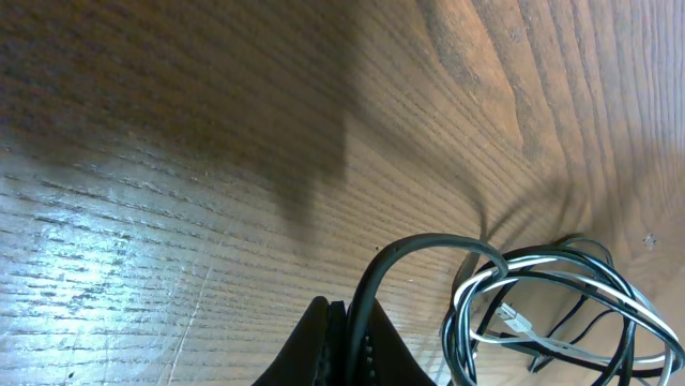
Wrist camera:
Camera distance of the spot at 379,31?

Somewhere near 0.101m.

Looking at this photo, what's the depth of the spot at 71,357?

It's roughly 0.099m from the lens.

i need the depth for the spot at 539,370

0.477m, roughly.

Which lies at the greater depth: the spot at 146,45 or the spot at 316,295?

The spot at 316,295 is further away.

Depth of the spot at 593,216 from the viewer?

The spot at 593,216 sits about 0.284m away.

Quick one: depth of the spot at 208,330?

0.122m, roughly.

